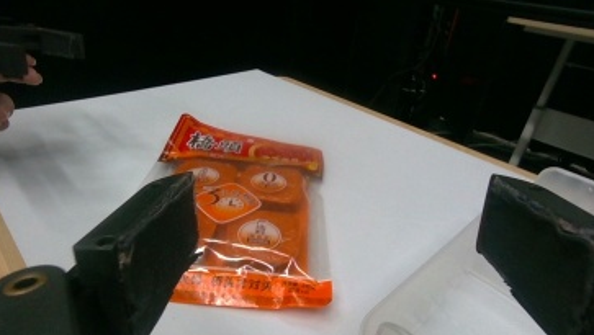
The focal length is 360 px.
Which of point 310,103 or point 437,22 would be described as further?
point 437,22

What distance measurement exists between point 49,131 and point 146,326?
0.49m

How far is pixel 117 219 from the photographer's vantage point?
7.5 centimetres

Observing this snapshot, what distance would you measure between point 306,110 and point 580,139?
1.51 m

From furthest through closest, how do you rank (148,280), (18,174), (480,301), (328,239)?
(18,174)
(328,239)
(480,301)
(148,280)

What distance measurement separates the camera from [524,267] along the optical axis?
0.07m

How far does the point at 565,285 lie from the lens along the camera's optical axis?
6.3 centimetres

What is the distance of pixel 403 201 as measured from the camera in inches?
15.44

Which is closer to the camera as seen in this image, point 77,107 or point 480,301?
point 480,301

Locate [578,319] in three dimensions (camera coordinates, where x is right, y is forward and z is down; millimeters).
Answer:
(49, 61, 27)

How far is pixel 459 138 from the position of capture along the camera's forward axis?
2.09 metres

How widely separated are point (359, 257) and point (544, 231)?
9.92 inches

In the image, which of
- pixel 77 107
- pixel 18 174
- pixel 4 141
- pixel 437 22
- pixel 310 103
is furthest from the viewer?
pixel 437 22

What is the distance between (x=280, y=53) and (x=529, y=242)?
5.303ft

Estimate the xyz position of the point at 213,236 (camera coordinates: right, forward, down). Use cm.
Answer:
(-6.6, 28.4, 5.5)

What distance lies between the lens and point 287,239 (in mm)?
293

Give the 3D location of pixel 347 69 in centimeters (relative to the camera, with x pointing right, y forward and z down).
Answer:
(26.1, 183.1, -50.3)

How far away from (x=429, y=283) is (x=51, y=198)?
0.35 meters

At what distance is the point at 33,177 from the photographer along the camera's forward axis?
0.37 m

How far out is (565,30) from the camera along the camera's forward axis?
3.362ft

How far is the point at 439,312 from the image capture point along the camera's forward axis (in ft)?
0.86

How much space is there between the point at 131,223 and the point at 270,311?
0.677 feet

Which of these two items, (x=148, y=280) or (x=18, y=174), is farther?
(x=18, y=174)
